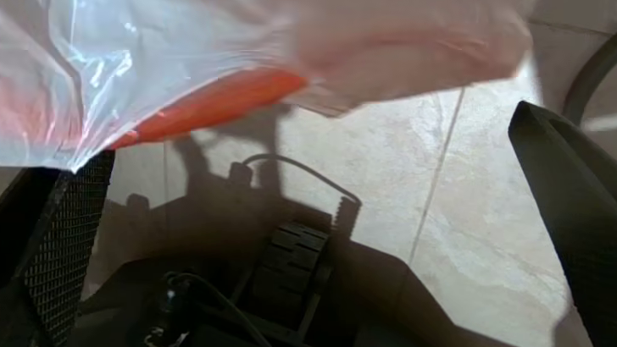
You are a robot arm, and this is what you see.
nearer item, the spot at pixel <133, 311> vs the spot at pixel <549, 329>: the spot at pixel <133, 311>
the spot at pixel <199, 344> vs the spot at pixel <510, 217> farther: the spot at pixel <510, 217>
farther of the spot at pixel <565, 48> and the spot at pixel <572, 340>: the spot at pixel <572, 340>
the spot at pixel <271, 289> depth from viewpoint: 53.6 cm
